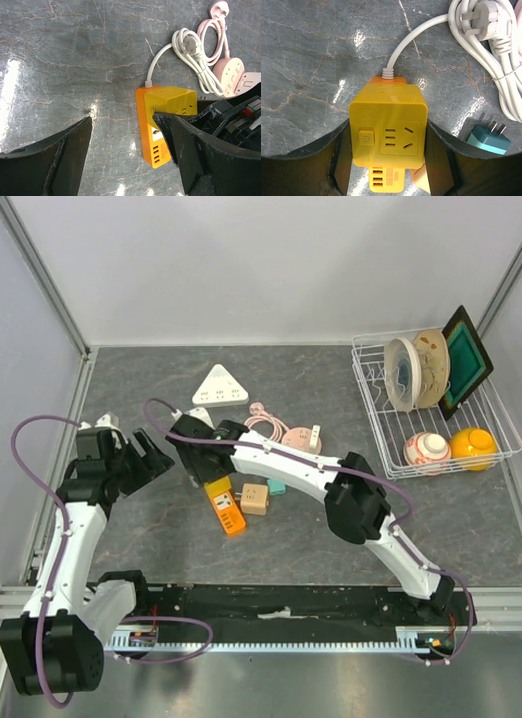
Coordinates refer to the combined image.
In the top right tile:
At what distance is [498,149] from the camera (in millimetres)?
203

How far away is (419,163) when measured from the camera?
12.9cm

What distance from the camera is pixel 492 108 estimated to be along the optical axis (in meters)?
0.213

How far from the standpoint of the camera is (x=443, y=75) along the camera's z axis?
199 mm

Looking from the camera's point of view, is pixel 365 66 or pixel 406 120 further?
pixel 365 66

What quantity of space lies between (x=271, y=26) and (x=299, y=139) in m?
0.152

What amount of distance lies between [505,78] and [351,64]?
6.93 inches

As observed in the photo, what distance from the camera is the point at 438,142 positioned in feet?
0.289

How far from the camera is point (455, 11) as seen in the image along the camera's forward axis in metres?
0.163

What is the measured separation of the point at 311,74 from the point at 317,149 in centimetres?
14.9

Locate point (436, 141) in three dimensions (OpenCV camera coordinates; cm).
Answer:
(2.7, 2.5, 9.1)

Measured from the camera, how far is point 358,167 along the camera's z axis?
0.813 ft

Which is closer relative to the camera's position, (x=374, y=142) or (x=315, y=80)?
(x=374, y=142)

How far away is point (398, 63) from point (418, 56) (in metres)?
0.026

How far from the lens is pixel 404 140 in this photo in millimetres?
124

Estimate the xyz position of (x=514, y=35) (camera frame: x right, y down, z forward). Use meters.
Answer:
(0.122, -0.062, 0.156)

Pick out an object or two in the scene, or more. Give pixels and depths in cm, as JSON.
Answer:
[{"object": "teal plug", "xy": [488, 139], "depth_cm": 19.8}, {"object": "yellow cube plug adapter", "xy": [388, 126], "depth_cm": 12.0}, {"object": "orange power strip", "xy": [383, 181], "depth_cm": 21.6}]

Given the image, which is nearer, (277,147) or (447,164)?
(447,164)
